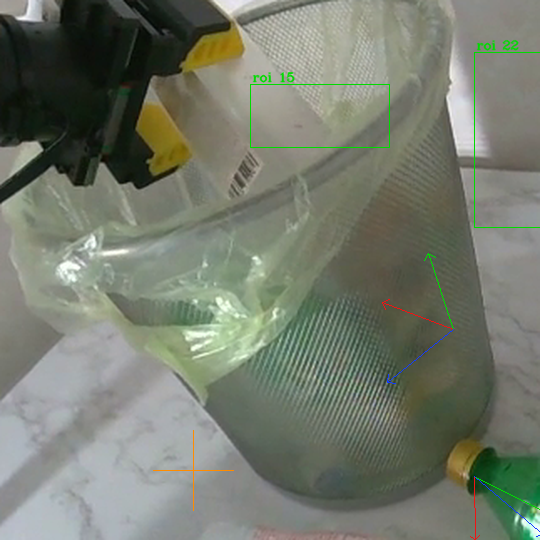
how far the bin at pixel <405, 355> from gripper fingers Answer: Distance from the claw tips to the bin at pixel <405, 355> is estimated at 28.9 centimeters.
